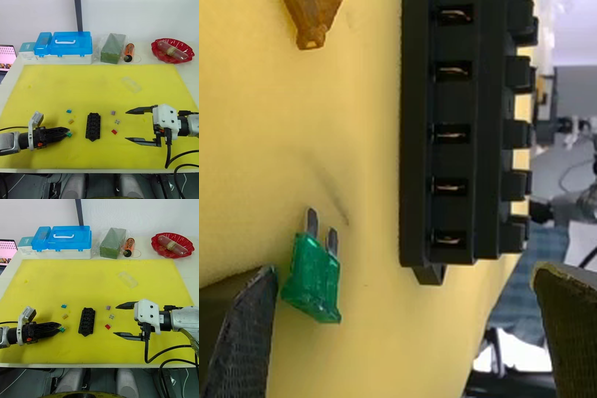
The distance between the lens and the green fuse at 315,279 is 10.9 cm.
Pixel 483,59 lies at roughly 16.7 cm from the camera.
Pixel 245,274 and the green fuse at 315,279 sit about 2.2 cm from each other.
